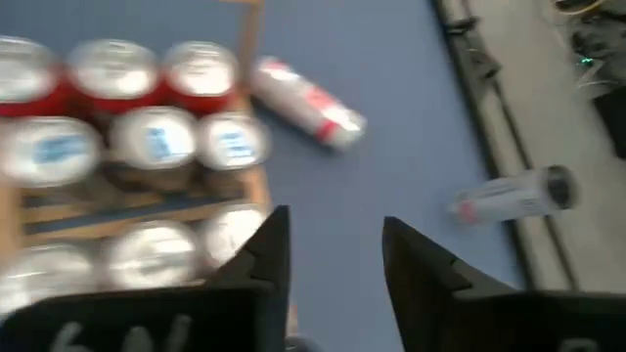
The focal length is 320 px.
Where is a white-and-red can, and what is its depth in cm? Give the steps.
Pixel: (201, 64)
Edge pixels: (201, 41), (201, 114)
Size in the image = 114 − 41 = 73 px
Physical size ≈ 6.7 cm
Depth = focal length × physical size ÷ size in the image = 320 × 6.7 ÷ 73 = 29.4 cm
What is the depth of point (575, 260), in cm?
182.5
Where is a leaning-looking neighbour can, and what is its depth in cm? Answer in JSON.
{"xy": [151, 260], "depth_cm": 23.2}
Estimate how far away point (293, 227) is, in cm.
41.8
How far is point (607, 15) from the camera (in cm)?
264.7
